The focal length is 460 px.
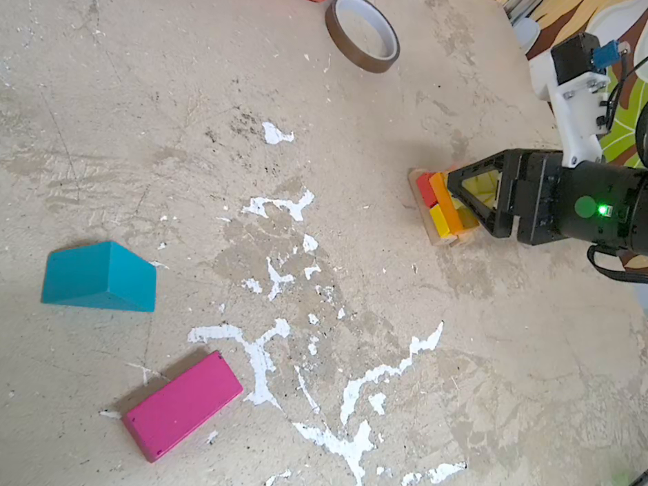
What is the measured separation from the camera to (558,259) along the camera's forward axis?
571 mm

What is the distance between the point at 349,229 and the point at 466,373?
6.36 inches

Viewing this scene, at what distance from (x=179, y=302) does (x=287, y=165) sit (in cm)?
14.8

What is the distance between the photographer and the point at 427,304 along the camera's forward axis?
41.8 centimetres

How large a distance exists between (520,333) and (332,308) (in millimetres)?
229

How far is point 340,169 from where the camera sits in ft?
1.420

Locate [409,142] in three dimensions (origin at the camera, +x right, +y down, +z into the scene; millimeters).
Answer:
(96, -102, 505)

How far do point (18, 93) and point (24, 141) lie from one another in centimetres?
3.3

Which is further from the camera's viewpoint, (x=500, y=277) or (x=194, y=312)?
(x=500, y=277)

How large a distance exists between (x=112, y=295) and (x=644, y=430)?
59.1cm

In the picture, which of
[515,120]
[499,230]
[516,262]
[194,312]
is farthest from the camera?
[515,120]

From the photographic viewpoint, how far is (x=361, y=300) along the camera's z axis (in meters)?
0.382

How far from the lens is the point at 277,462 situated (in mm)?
295

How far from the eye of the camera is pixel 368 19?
55.6 centimetres

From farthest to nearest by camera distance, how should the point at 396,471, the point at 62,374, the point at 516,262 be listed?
the point at 516,262 → the point at 396,471 → the point at 62,374

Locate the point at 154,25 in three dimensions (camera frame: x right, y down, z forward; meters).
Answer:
(-0.133, -0.161, 0.390)

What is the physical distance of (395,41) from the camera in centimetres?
54.5

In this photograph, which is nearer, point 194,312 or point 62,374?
point 62,374

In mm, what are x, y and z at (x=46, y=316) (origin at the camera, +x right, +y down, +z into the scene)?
(-150, 38, 268)

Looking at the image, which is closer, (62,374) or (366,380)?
(62,374)

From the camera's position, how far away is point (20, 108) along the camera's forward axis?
1.013 ft

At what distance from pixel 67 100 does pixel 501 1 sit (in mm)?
818

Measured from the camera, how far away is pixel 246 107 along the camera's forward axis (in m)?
0.404
